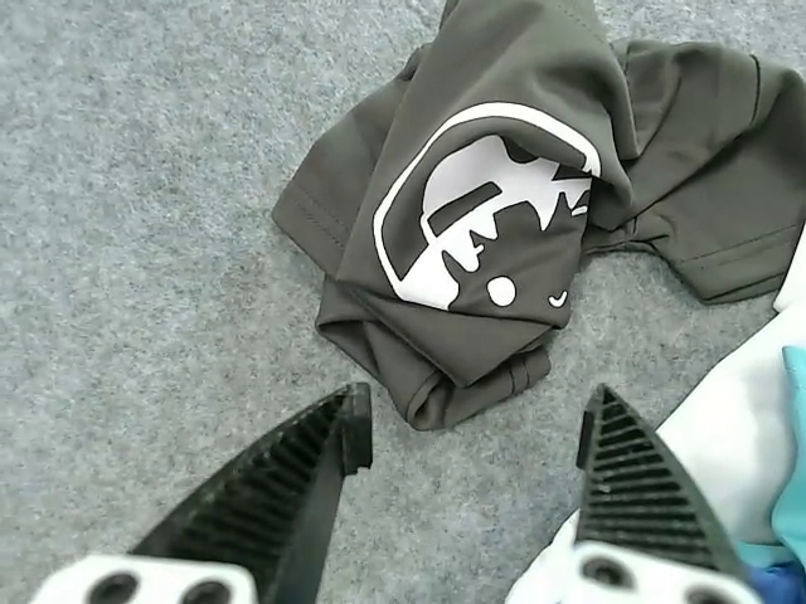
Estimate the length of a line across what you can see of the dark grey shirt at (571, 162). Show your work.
Physical size ~ 20.2 cm
Edge pixels: (321, 267), (791, 70)
Size in the image = sqrt((791 - 321)**2 + (267 - 70)**2) = 510 px
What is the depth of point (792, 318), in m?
0.232
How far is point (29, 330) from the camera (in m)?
0.227
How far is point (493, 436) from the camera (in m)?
0.232
